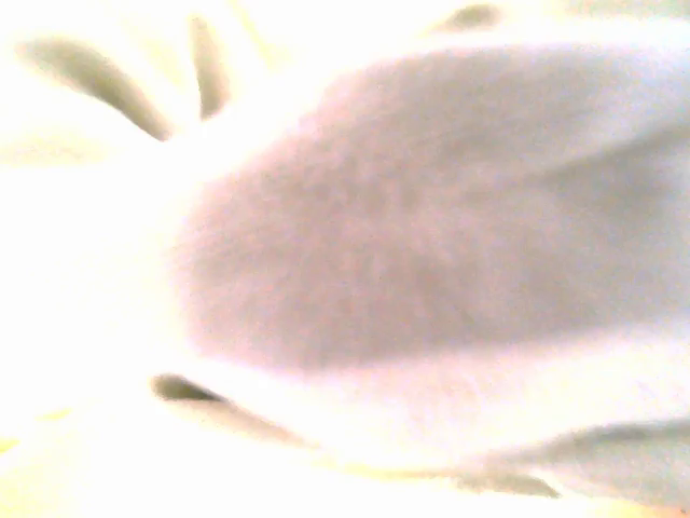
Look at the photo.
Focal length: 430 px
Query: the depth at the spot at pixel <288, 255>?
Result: Approximately 11.4 centimeters.
